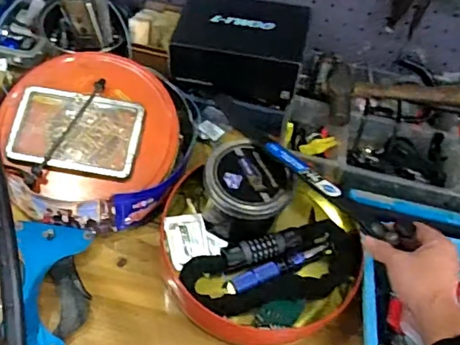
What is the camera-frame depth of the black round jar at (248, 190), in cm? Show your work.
Edges: (236, 138), (236, 243)
True span across the view ≈ 15.2 cm
Apparent span = 243 - 138 = 105 px
Focal length ≈ 510 px
Depth = focal length × true span / apparent span = 510 × 15.2 / 105 = 73.8 cm
